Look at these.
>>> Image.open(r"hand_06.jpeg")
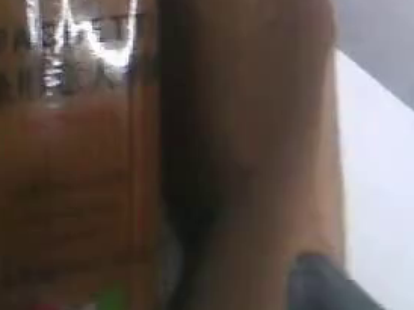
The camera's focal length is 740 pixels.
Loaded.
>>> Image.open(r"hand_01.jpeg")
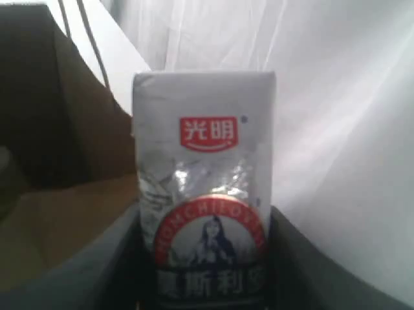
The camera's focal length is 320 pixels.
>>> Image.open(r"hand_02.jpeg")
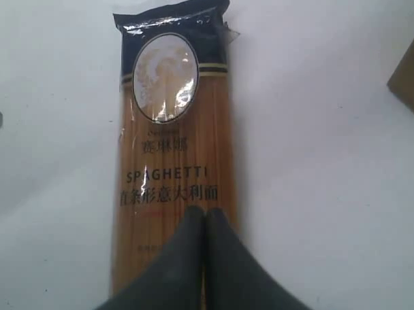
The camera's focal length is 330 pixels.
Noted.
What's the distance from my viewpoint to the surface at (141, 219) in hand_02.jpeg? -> 8.9 inches
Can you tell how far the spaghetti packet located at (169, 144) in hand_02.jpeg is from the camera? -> 9.2 inches
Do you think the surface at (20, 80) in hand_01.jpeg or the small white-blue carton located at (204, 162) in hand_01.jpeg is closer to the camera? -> The small white-blue carton located at (204, 162) in hand_01.jpeg
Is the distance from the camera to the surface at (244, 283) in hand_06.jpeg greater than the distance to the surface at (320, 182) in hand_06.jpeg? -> Yes
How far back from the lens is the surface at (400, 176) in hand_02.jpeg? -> 8.6 inches
